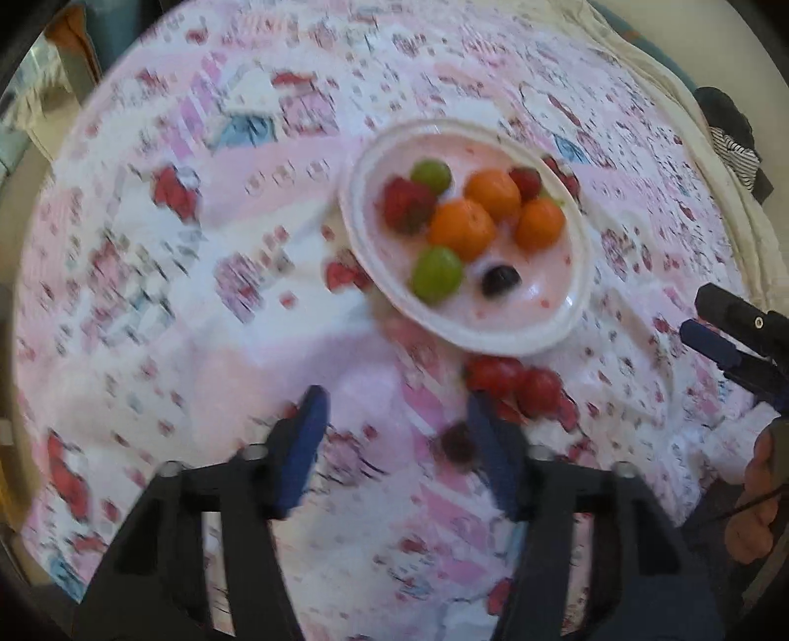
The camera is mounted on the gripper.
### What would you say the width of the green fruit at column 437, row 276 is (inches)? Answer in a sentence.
The green fruit at column 437, row 276 is approximately 1.3 inches in width.

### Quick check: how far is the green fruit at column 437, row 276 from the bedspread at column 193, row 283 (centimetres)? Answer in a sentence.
From the green fruit at column 437, row 276 to the bedspread at column 193, row 283 it is 14.7 centimetres.

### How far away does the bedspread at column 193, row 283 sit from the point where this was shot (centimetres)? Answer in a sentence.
The distance from the camera to the bedspread at column 193, row 283 is 15.3 centimetres.

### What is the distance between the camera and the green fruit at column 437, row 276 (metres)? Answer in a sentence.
The green fruit at column 437, row 276 has a depth from the camera of 0.169 metres.

